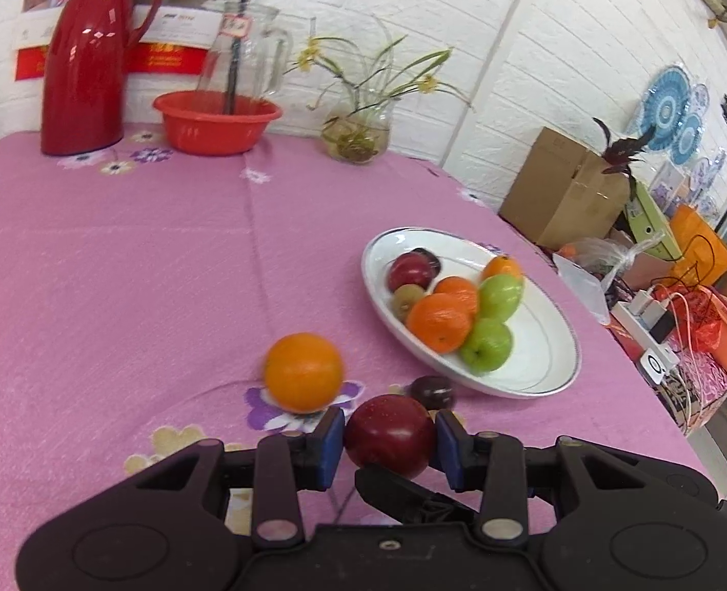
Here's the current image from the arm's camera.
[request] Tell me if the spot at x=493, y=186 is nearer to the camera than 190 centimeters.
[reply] Yes
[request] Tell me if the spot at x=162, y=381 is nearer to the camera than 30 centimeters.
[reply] Yes
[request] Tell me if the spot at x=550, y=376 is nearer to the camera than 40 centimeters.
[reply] Yes
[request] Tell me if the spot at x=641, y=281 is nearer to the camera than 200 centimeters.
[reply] Yes
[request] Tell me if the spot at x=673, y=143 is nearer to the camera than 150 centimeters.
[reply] Yes
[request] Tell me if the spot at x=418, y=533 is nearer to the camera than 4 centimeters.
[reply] No
